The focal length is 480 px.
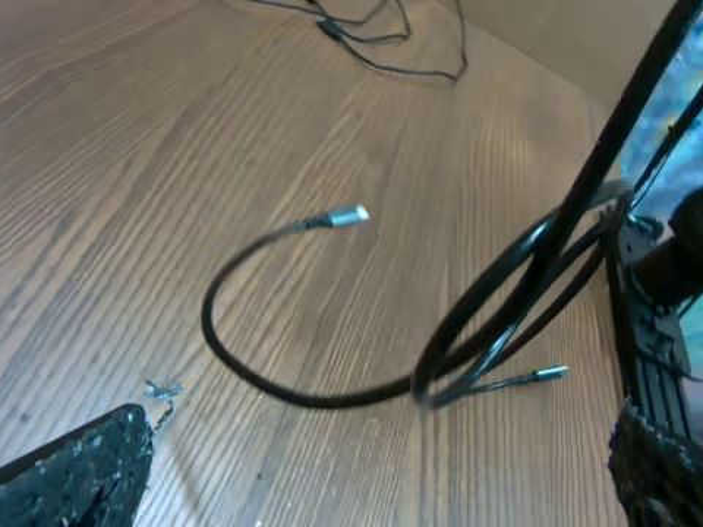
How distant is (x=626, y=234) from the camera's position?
56.8cm

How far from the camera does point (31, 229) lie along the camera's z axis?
1.077ft

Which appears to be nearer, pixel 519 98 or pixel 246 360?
pixel 246 360

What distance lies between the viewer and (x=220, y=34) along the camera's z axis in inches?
21.49

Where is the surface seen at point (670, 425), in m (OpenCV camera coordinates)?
(0.291, 0.148, 0.410)

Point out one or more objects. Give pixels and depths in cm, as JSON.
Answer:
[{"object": "silver plug", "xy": [350, 218], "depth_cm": 44.4}]

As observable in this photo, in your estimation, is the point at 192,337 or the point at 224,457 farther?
the point at 192,337

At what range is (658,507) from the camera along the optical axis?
77mm

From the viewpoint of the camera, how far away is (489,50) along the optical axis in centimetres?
83.0

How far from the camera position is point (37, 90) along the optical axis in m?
0.402

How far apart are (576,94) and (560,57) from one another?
7.7cm

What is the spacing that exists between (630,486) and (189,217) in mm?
352

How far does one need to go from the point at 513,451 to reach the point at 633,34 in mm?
815

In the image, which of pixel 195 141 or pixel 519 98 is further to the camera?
pixel 519 98

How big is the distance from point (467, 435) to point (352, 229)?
20.1cm

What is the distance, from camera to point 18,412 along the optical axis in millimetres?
264

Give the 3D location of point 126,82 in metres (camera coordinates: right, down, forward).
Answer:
(-0.202, -0.163, 0.444)

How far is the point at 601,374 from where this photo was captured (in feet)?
1.454
